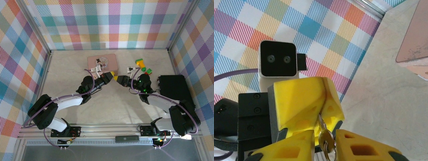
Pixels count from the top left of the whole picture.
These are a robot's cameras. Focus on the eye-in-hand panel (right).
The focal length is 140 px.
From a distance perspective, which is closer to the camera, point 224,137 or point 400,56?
point 224,137

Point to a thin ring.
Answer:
(331, 155)

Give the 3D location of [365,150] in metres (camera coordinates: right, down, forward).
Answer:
(0.022, 0.035, 0.071)

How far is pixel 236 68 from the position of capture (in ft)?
2.209

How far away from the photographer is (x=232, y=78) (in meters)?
0.676

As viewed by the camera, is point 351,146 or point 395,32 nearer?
point 351,146

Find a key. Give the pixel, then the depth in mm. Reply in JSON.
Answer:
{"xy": [324, 138], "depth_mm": 86}

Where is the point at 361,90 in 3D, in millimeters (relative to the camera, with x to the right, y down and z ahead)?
(161, 40, 576)

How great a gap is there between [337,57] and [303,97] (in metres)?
0.692

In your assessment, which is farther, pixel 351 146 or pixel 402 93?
pixel 402 93

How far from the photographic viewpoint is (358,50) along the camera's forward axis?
0.778 m

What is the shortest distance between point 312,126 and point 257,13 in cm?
72.6

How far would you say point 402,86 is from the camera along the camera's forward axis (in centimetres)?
38.0

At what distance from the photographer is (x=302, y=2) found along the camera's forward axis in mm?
703

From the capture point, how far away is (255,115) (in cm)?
13.8

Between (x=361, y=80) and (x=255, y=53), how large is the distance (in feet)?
1.657

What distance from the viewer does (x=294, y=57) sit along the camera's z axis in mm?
179

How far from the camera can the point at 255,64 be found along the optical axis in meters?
0.687

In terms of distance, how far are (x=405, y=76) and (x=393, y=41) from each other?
0.194m
